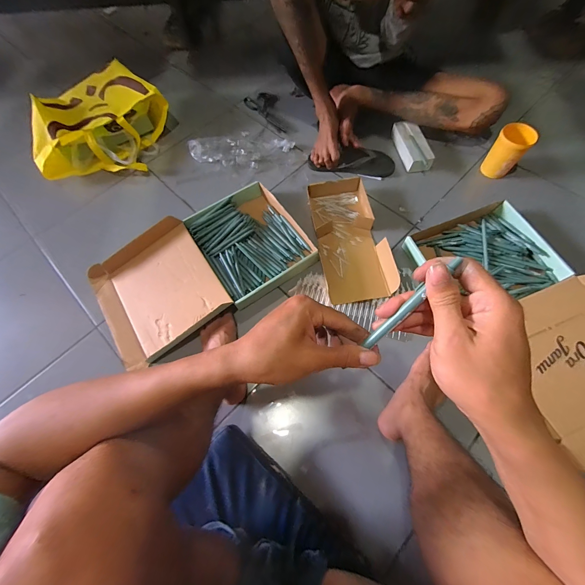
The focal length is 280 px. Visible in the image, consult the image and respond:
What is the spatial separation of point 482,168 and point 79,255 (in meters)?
1.24

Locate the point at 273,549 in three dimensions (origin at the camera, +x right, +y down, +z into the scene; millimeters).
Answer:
(-27, 360, 391)

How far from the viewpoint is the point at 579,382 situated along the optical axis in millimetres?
550

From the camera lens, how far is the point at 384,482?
0.55 m

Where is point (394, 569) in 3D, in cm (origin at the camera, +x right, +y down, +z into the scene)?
(17.5, 47.7, 47.9)

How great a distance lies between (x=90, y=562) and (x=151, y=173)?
3.304 ft

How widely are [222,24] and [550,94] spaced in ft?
4.82

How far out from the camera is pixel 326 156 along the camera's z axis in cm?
85.8

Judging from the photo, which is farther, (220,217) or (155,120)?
(155,120)

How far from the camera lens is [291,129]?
0.97 meters

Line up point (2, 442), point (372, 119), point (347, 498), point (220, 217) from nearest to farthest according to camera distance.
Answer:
point (2, 442) → point (347, 498) → point (220, 217) → point (372, 119)

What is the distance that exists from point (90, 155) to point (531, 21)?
5.880 ft

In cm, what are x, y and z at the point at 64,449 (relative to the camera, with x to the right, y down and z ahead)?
(-19.4, 13.3, 23.7)

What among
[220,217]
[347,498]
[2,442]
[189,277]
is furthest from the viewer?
[220,217]

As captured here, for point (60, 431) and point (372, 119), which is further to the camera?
point (372, 119)

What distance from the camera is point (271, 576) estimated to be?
368 mm

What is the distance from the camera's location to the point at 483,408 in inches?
7.75

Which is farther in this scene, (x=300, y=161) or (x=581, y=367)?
(x=300, y=161)

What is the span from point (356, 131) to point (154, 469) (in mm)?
1043

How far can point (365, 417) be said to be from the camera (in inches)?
24.04

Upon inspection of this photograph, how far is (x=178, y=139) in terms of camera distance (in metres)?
1.04

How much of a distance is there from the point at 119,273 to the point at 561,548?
894 millimetres

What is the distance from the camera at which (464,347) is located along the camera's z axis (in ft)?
0.67
